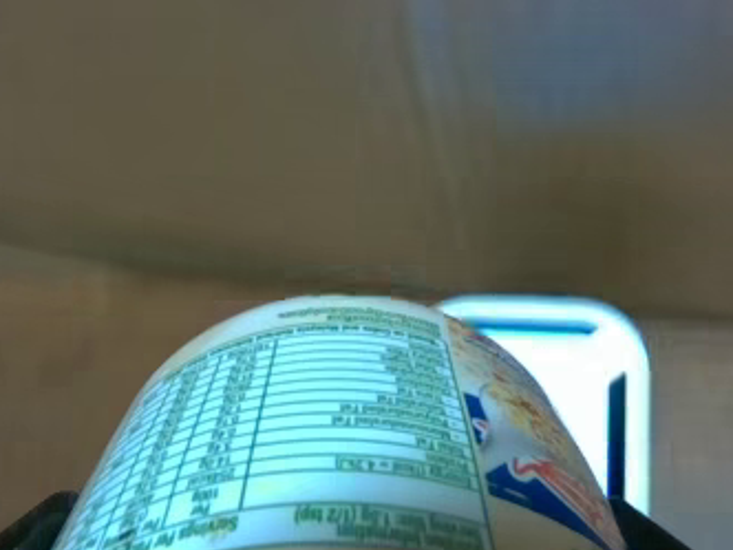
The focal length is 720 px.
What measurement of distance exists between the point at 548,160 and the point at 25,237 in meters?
0.346

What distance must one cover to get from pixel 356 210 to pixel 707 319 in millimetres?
173

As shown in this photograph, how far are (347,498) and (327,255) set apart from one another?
0.313 m

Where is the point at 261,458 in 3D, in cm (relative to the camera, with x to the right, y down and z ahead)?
(-1.1, 1.9, 7.3)

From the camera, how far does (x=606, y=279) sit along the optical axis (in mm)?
335

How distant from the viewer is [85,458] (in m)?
0.394

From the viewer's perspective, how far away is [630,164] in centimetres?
27.2

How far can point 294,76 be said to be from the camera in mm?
280

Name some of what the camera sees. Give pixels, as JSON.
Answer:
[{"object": "white scanner", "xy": [628, 407]}]

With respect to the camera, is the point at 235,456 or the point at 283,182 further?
the point at 283,182

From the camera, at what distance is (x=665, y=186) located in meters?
0.277

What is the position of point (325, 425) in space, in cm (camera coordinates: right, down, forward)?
(-0.4, 1.6, 7.6)

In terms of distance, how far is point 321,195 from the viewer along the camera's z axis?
1.110 ft

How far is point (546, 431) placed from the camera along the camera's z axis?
0.088 metres

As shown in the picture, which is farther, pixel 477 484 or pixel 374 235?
pixel 374 235

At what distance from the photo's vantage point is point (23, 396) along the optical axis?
43.0 centimetres

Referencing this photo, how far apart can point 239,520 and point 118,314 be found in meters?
0.408
